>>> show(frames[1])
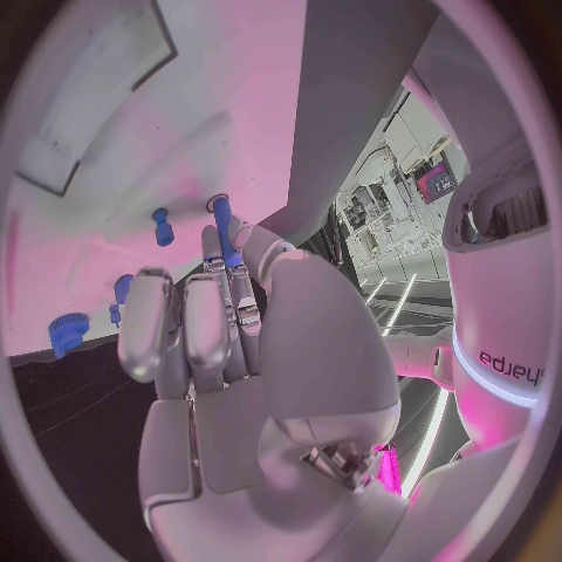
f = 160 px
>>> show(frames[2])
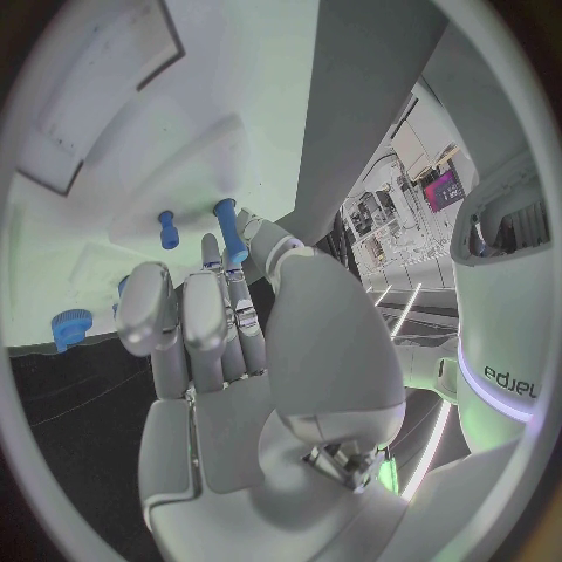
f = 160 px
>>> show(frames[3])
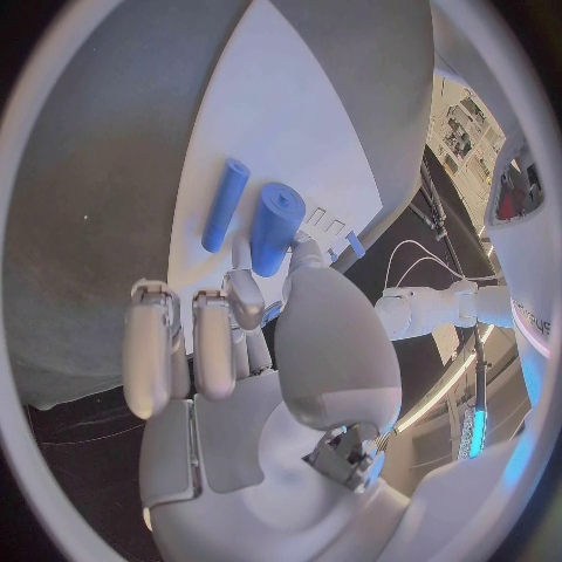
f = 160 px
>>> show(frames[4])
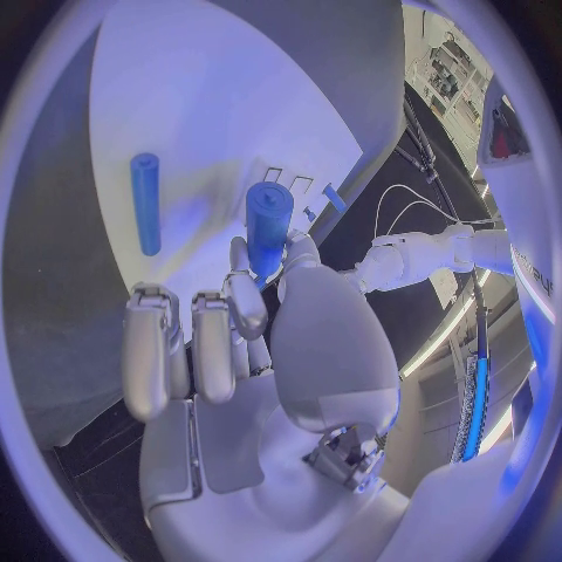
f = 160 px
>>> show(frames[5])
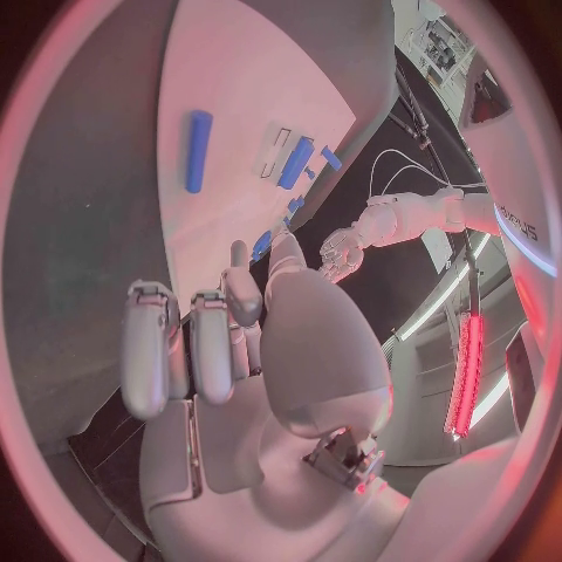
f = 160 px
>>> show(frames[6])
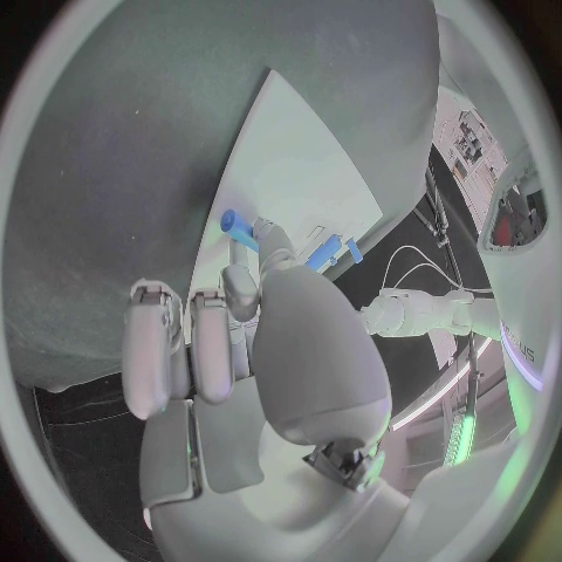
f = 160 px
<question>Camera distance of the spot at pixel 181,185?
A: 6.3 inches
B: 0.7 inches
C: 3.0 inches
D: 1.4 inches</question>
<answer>C</answer>
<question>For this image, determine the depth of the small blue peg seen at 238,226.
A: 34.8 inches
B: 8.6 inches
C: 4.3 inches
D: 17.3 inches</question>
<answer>C</answer>
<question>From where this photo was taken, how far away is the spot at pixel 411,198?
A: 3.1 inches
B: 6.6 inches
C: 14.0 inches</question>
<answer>C</answer>
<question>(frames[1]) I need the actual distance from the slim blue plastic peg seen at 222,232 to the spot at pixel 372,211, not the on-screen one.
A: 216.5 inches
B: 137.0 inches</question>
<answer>B</answer>
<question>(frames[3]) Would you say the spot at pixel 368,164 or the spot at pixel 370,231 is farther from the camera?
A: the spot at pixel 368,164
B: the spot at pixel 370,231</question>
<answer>B</answer>
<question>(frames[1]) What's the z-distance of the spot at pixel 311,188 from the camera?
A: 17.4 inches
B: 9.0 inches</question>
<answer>B</answer>
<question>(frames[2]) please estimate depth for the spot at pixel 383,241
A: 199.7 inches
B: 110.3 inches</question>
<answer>B</answer>
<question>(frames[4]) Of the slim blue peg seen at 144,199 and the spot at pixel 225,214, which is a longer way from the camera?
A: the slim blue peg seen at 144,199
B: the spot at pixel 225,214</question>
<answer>B</answer>
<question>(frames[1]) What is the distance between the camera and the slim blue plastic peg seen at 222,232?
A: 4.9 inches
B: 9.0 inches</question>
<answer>A</answer>
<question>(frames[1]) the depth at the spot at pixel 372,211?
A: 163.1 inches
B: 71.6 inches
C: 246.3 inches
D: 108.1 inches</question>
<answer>D</answer>
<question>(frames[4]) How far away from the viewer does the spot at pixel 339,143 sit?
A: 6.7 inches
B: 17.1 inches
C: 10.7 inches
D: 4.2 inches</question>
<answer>A</answer>
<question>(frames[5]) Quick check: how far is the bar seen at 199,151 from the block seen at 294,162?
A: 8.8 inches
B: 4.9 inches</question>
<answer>B</answer>
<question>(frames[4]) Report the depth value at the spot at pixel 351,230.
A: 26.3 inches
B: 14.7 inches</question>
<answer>A</answer>
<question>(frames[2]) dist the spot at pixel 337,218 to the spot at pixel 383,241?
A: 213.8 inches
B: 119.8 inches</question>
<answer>B</answer>
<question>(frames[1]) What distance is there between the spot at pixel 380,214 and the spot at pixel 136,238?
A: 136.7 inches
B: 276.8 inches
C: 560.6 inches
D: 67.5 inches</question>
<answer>A</answer>
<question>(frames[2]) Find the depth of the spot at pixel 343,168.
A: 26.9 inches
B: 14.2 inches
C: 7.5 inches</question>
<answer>C</answer>
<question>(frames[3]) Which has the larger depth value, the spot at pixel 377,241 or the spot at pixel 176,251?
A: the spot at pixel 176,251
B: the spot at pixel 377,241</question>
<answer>B</answer>
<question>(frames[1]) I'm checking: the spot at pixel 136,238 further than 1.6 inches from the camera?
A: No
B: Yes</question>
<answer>B</answer>
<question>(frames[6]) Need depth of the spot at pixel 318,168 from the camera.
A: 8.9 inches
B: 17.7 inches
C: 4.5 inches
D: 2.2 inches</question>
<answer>C</answer>
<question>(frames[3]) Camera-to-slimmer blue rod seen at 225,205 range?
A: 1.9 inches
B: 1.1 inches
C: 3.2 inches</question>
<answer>C</answer>
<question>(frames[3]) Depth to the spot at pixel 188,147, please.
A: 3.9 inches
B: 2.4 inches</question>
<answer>B</answer>
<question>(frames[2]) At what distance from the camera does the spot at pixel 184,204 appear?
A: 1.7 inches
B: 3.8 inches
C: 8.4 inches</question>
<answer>B</answer>
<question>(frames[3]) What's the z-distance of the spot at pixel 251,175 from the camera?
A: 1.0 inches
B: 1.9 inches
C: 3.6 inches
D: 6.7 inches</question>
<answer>C</answer>
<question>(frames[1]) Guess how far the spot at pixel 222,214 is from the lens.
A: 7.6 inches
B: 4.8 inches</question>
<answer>B</answer>
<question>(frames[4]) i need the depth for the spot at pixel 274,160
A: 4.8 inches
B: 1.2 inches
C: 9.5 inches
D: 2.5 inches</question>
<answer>A</answer>
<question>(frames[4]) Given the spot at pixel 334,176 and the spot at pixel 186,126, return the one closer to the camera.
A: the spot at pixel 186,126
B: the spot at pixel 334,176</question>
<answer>A</answer>
